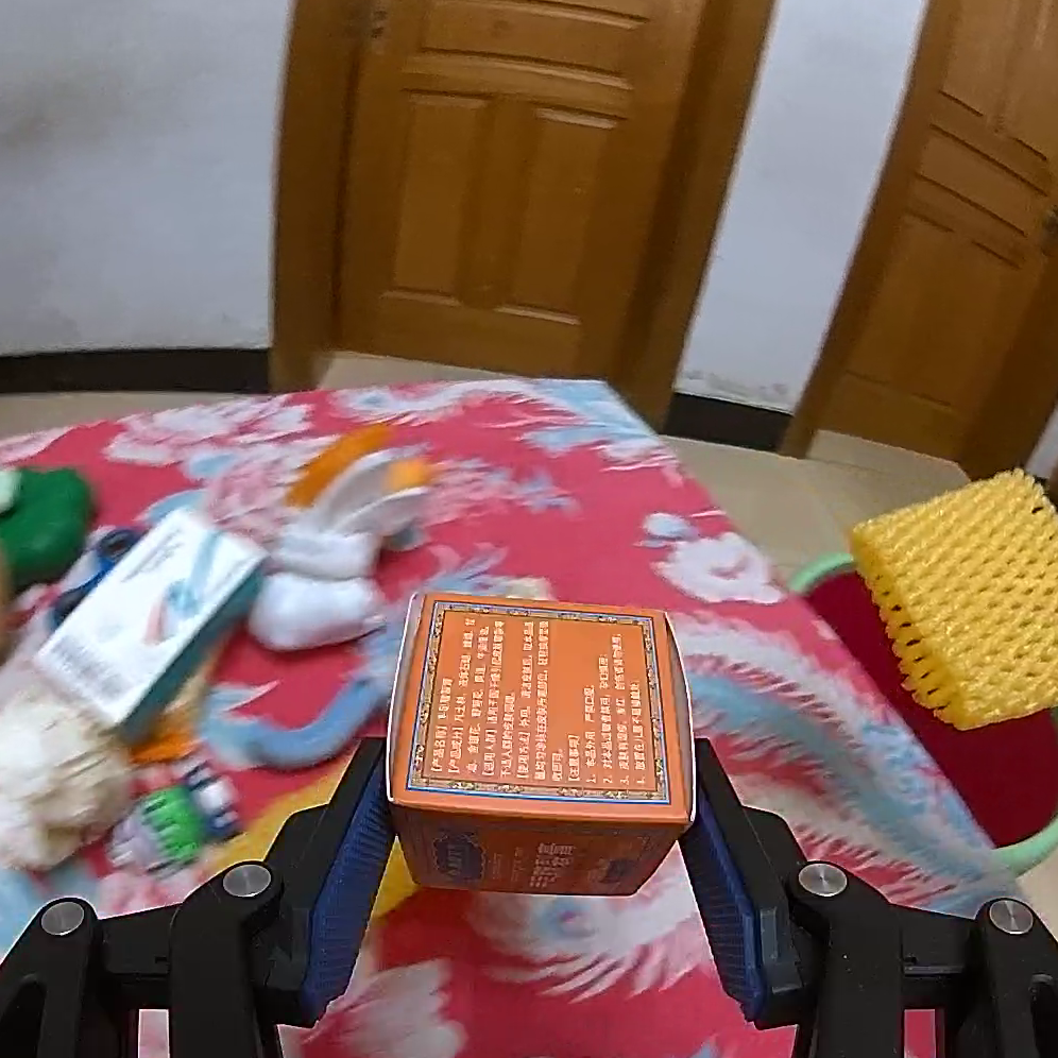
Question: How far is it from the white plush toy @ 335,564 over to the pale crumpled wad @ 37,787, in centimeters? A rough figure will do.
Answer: 14 centimeters

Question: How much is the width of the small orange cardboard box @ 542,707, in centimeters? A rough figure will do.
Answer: 5 centimeters

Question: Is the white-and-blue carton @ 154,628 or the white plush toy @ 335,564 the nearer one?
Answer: The white-and-blue carton

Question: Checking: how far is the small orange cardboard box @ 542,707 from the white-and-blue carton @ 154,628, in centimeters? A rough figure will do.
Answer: 17 centimeters

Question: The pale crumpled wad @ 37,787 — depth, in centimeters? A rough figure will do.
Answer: 14 centimeters

